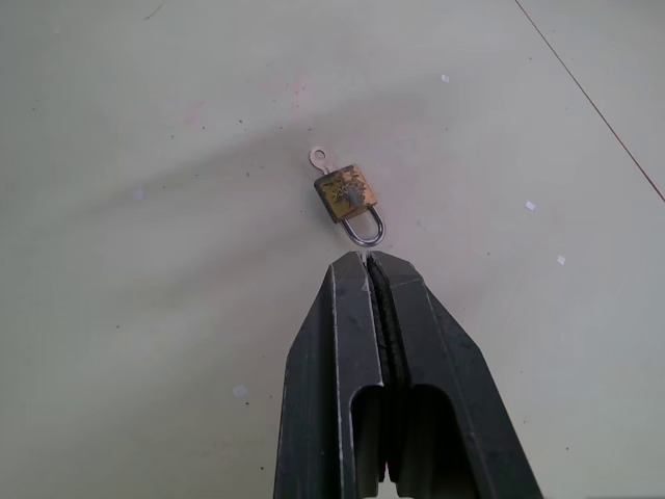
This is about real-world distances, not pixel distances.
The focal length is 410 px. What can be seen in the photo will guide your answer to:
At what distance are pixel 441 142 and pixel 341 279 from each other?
0.174 metres

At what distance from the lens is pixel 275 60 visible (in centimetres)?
22.3

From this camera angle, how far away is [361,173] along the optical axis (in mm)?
195

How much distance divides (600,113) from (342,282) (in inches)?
11.36

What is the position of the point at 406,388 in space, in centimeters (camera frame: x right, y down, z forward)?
(1.2, 2.0, 6.0)

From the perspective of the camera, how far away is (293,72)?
0.223 m

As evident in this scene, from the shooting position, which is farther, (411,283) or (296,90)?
(296,90)

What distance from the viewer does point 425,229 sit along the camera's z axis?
0.204m

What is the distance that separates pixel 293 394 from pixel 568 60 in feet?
1.078

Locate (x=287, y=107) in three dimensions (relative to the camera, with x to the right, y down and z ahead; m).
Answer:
(-0.021, -0.074, 0.213)

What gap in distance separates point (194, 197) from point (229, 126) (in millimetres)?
43

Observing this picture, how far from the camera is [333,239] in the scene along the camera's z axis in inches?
7.45

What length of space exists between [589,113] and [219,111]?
0.242m

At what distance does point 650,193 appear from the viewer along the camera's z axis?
0.861ft

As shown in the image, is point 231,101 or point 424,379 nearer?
point 424,379

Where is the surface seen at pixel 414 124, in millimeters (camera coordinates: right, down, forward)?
(49, -70, 229)

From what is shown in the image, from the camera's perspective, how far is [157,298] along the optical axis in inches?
6.25

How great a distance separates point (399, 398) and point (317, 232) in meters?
0.132

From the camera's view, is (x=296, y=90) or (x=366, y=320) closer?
(x=366, y=320)

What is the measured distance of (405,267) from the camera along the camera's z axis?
7.9cm

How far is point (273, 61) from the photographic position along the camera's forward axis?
222mm
